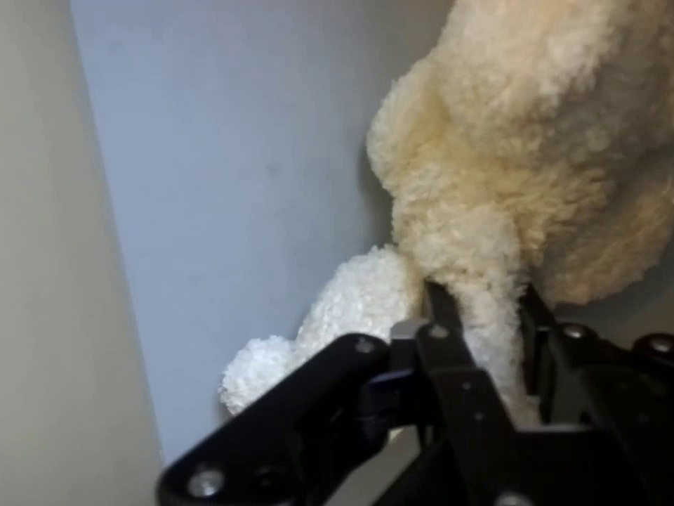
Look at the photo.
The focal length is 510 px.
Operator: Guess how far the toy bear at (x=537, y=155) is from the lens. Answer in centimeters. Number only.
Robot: 14.1
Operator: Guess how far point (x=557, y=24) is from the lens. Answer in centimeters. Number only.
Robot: 12.7
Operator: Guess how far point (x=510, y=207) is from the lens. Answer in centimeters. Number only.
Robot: 15.1
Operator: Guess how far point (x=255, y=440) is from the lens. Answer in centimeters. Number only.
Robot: 9.1
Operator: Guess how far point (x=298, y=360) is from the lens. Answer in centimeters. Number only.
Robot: 18.6
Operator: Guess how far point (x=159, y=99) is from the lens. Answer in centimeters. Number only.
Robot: 20.4
